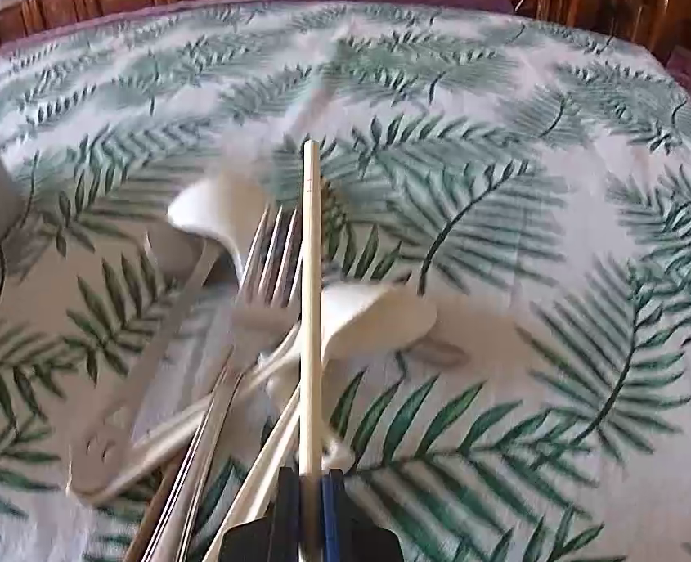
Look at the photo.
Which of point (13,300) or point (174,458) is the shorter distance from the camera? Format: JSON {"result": "point (174,458)"}
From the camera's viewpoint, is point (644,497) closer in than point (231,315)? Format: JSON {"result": true}
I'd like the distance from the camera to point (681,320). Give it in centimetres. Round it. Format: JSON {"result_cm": 20}
